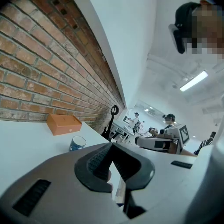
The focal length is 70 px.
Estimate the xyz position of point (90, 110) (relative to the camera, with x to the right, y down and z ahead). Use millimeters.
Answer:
(-272, -24, 790)

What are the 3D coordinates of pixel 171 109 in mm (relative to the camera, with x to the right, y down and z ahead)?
(2902, -134, 2625)

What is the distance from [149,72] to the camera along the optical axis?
7.550ft

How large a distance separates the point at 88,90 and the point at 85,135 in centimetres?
42.1

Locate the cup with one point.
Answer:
(77, 143)

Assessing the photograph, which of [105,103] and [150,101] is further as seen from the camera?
[150,101]

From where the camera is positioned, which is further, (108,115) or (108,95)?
(108,115)

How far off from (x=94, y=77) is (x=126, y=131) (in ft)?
5.187

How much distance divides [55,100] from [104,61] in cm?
55.3

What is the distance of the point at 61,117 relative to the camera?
16.68 inches

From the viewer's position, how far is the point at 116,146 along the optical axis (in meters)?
0.094

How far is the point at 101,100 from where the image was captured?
921 millimetres

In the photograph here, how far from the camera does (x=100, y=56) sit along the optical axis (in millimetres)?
479

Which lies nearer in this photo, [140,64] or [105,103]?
[105,103]

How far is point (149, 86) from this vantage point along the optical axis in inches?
112.54

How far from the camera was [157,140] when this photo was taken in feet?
0.488

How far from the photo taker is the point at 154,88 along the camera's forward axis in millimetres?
2797

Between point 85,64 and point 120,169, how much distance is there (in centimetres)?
59.8
